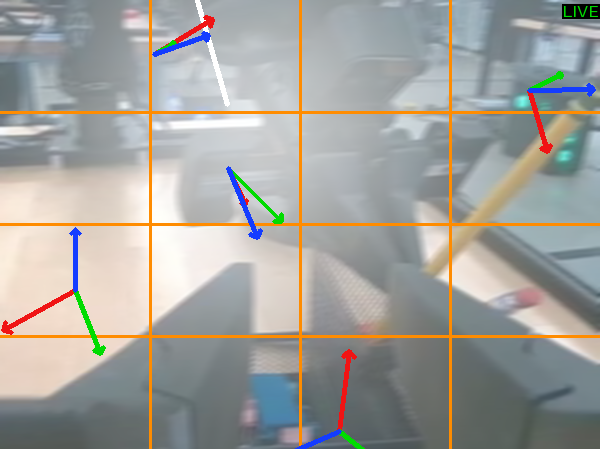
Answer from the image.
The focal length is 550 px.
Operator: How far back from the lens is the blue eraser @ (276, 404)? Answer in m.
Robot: 0.307m
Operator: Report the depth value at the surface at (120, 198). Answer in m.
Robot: 0.599m
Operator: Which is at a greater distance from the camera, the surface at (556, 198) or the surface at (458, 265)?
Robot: The surface at (556, 198)
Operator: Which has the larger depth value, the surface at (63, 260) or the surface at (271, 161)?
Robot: The surface at (63, 260)
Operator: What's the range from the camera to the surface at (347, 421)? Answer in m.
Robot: 0.283m
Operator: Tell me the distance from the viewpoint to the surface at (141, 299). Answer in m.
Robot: 0.423m
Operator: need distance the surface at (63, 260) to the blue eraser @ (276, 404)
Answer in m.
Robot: 0.261m
